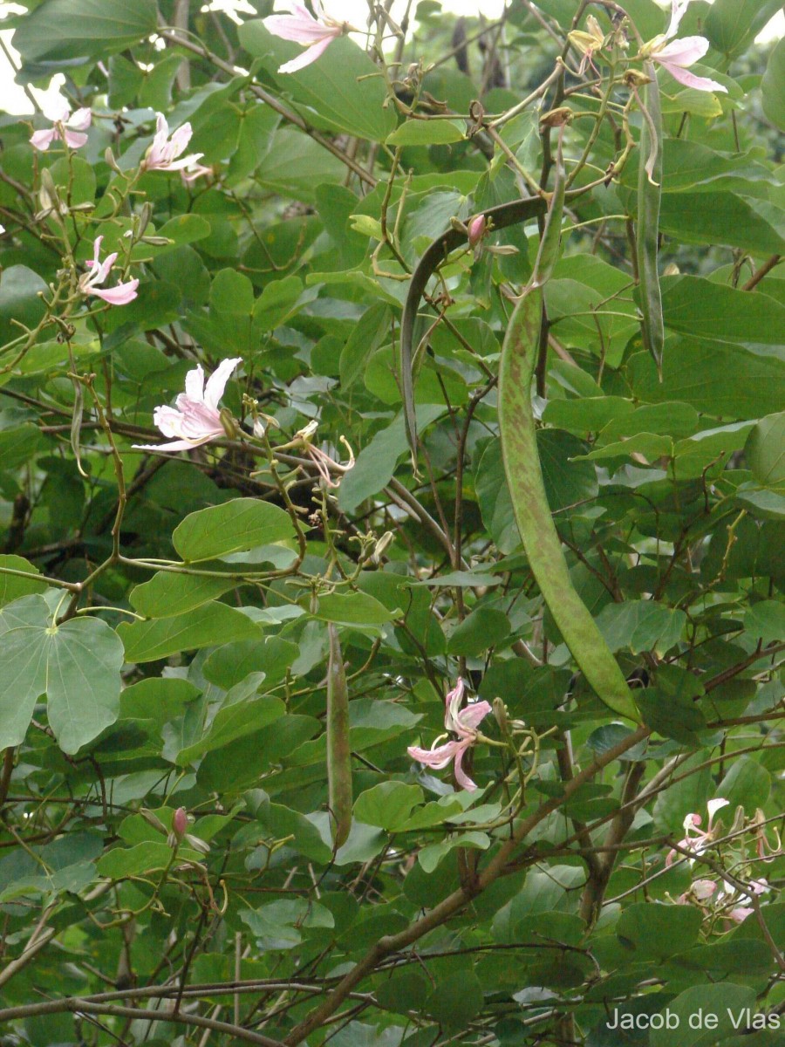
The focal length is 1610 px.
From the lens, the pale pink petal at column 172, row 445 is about 80.6 cm away.
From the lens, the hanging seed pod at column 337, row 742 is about 79.2 cm away.
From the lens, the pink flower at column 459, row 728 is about 83.8 cm away.
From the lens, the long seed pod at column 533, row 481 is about 68.7 cm away.
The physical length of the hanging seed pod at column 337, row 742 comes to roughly 10.9 cm.
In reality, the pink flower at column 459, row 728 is 4.6 cm wide.
